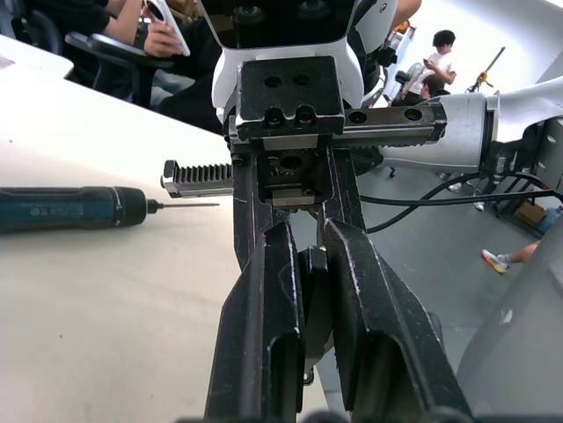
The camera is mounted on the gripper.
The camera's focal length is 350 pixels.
How far from the camera would you say the spot at pixel x=102, y=404 is? Answer: 20.1 centimeters
Order the electric screwdriver at x=62, y=209 and the spot at pixel x=291, y=262 by distance to the camera: which is closest? Answer: the spot at pixel x=291, y=262
the spot at pixel x=102, y=403 vs the spot at pixel x=317, y=127, which is further away Answer: the spot at pixel x=102, y=403
Using depth, how far is the spot at pixel x=317, y=127 from the electric screwdriver at x=62, y=209? Answer: 24.8 centimeters
Say the depth of the spot at pixel x=493, y=107. Answer: 26.8 centimeters
the camera and the spot at pixel x=336, y=40 more than 7 centimeters apart? (Y/N) Answer: Y
Can you estimate how far the spot at pixel x=291, y=262 is from the spot at pixel x=251, y=121? Answer: 5.5 centimeters
What is the depth value of the spot at pixel x=251, y=121? Answer: 10.8 centimeters
